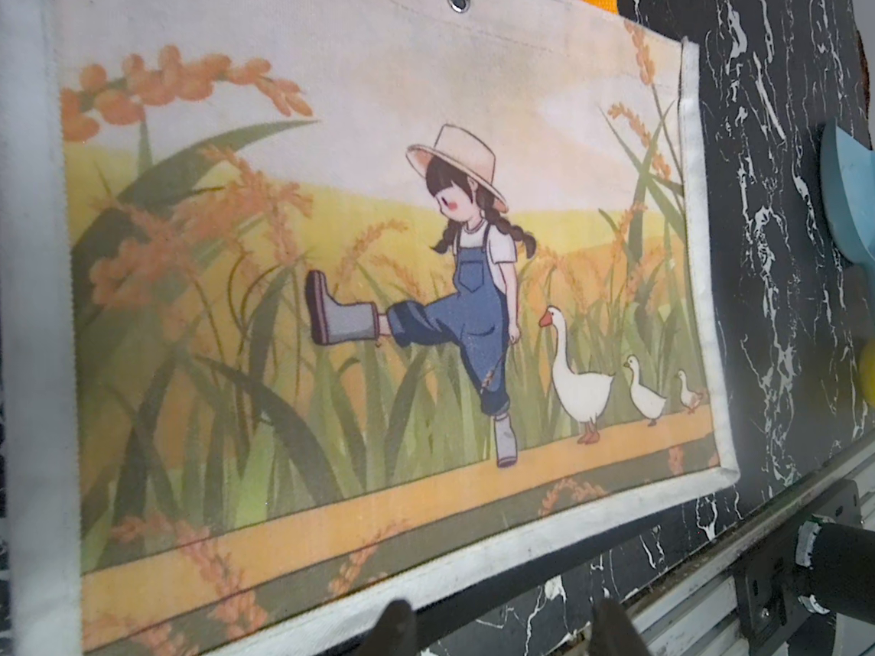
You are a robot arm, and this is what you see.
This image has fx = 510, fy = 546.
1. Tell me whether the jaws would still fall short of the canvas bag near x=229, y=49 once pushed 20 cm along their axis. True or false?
false
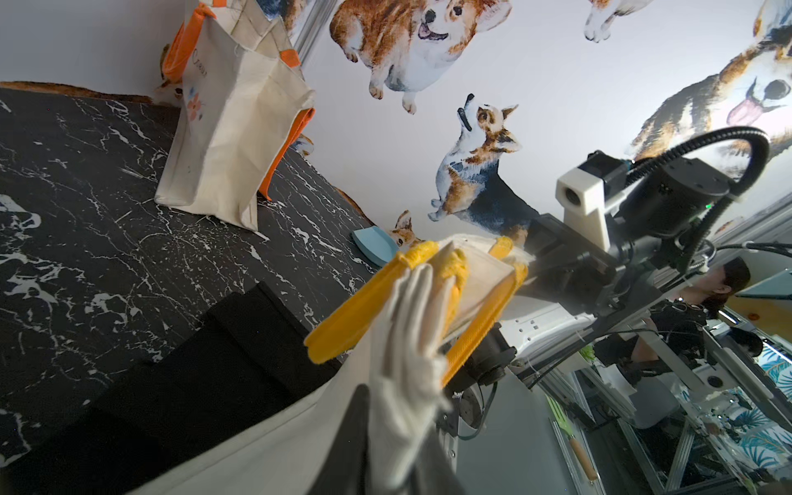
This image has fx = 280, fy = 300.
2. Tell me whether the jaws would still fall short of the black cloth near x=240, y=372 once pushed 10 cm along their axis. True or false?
true
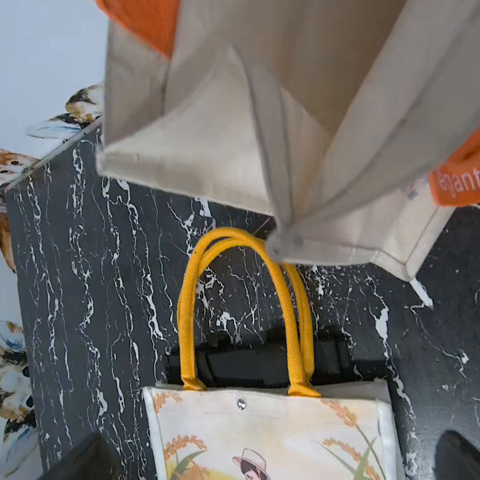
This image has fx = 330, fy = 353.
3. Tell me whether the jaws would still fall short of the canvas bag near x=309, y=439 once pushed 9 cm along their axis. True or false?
true
